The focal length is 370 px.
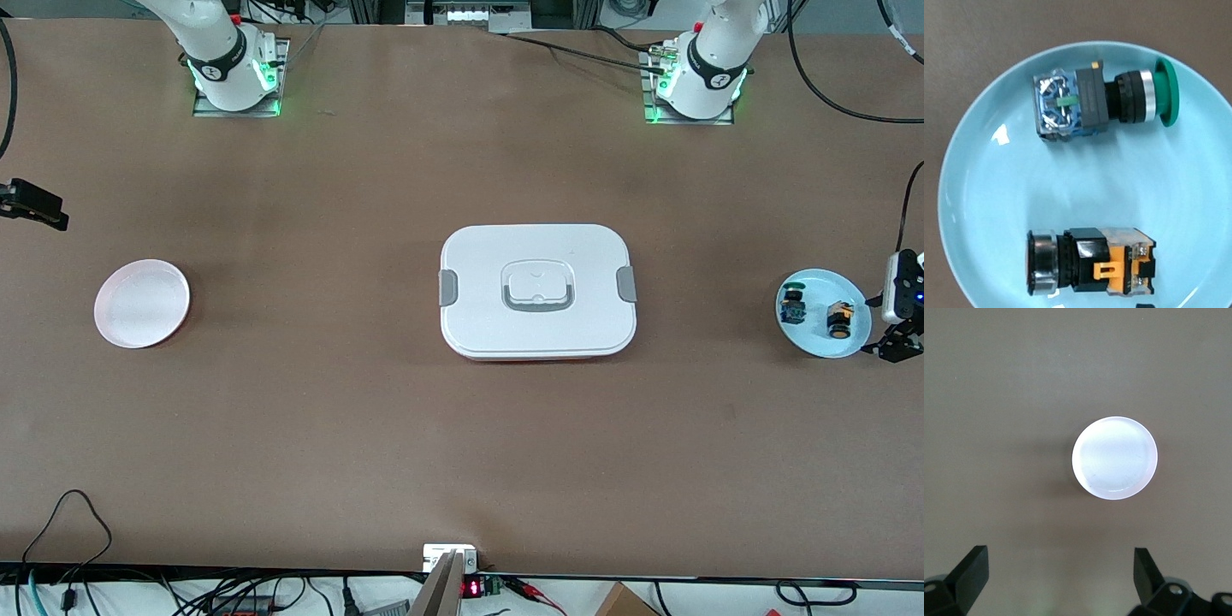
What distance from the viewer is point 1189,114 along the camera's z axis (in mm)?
228

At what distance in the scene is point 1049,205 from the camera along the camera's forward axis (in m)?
0.224

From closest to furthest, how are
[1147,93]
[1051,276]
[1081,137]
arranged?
[1051,276] → [1147,93] → [1081,137]

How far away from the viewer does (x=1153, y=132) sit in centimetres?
23.0

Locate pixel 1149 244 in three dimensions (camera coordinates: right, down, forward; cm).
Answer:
(3.7, 4.7, 19.5)

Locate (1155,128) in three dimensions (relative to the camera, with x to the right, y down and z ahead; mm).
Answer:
(47, -15, 230)

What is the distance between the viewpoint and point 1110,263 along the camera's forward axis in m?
0.189

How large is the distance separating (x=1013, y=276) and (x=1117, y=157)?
9.5 cm

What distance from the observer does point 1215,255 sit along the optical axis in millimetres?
225

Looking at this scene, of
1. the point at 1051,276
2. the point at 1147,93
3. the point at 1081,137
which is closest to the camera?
the point at 1051,276

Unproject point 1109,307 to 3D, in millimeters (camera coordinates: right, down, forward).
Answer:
(19, 92, 219)

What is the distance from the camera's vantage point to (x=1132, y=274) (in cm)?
19.2

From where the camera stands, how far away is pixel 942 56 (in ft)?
0.755

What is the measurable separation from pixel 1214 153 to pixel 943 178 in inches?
6.25

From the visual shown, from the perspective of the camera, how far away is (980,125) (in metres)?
0.218

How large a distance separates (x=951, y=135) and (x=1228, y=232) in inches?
6.99

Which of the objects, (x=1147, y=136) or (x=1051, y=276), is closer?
(x=1051, y=276)

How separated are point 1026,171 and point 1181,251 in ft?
0.345

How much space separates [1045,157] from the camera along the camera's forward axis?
0.226 meters

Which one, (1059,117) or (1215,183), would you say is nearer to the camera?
(1059,117)

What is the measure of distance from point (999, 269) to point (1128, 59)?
145mm

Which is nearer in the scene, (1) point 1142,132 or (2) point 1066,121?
(2) point 1066,121

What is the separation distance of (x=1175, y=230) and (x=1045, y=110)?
0.106 m
